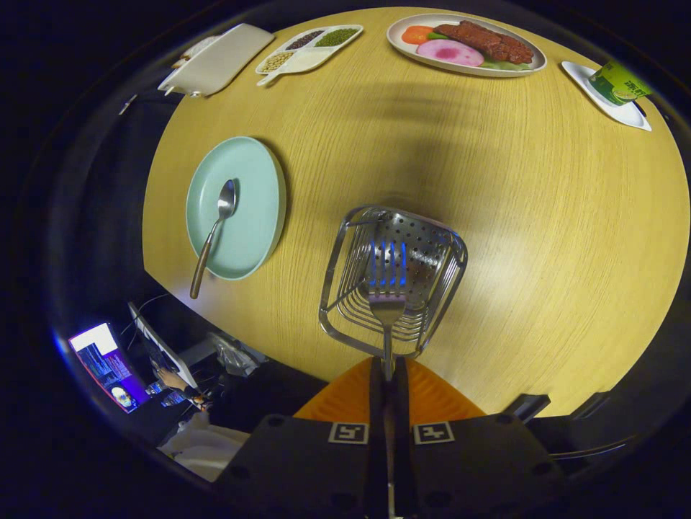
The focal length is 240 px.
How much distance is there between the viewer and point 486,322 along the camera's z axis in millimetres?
200

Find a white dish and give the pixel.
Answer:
[630, 114]

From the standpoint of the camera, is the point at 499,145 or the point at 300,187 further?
the point at 300,187

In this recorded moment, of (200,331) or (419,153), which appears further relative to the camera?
(200,331)

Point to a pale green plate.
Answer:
(253, 209)

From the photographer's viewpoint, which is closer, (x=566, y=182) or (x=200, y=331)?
(x=566, y=182)

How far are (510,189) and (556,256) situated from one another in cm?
8.8

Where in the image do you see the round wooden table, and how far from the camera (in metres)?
[537,215], 0.163 metres

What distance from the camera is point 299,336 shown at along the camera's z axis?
0.301 meters

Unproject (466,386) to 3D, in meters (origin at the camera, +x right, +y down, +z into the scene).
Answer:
(0.142, 0.183, 0.224)

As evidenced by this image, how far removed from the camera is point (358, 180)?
0.226 m

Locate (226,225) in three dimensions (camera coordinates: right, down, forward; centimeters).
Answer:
(-17.2, -5.6, 30.4)

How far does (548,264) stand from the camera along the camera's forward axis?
165mm

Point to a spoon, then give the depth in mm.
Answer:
(217, 226), 308 mm

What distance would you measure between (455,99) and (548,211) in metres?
0.165

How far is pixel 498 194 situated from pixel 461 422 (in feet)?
0.682

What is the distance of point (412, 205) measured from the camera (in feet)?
0.690

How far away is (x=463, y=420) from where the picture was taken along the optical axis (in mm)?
56

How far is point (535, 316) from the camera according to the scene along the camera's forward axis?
0.177 meters

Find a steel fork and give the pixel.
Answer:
(386, 289)

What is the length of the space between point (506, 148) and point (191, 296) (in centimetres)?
45.1

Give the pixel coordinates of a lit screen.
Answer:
(105, 363)

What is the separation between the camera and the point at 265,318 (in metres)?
0.318
